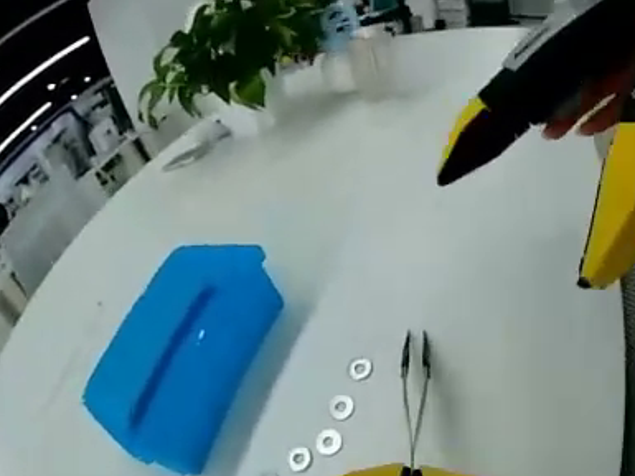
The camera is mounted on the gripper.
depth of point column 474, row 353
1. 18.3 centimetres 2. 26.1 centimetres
1.
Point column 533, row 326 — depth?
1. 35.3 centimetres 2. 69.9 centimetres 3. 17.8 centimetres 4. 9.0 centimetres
3.
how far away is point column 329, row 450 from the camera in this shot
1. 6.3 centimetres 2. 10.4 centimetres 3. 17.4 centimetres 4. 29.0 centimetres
3.
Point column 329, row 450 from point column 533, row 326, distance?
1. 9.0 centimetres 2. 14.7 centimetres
2.
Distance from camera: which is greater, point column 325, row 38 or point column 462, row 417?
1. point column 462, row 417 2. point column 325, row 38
2.
